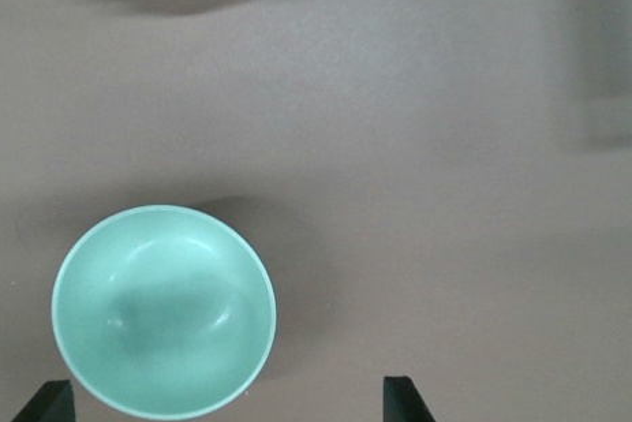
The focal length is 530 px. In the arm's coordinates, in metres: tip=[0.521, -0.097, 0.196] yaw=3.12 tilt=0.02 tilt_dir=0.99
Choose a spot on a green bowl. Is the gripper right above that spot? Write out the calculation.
Green bowl: at (165, 302)
Going straight down, the gripper lands at: (246, 255)
Gap right in the picture ≈ -0.056 m
Gap up in the picture ≈ -0.037 m
Picture right, in the arm's axes = (cos(yaw), sin(yaw)) = (cos(3.12), sin(3.12)) = (-1.000, 0.022)
Picture up, in the arm's axes = (-sin(yaw), cos(yaw)) = (-0.022, -1.000)
Move = gap right · picture right + gap up · picture up = -0.056 · (-1.000, 0.022) + (-0.037) · (-0.022, -1.000) = (0.057, 0.036) m
Goal = tip + move = (0.521, -0.097) + (0.057, 0.036) = (0.578, -0.061) m
Length of the move = √(0.057² + 0.036²) = 0.067 m
Lined up (within 0.02 m)? 0.067 ≥ 0.02, so no
